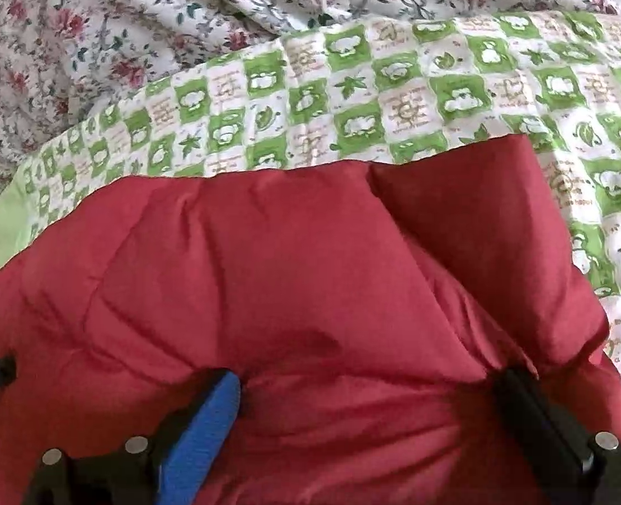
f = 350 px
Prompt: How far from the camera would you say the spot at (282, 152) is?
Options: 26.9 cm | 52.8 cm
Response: 26.9 cm

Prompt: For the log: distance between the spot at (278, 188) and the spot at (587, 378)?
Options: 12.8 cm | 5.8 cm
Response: 12.8 cm

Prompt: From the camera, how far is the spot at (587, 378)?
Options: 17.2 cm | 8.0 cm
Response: 8.0 cm

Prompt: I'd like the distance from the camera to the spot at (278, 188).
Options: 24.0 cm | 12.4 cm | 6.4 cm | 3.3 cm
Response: 12.4 cm

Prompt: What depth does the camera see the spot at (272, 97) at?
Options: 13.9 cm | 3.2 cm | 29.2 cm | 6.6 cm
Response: 29.2 cm

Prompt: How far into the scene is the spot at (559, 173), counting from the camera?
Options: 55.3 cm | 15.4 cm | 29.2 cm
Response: 15.4 cm

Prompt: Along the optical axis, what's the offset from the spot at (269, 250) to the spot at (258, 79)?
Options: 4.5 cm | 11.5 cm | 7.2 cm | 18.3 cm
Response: 18.3 cm

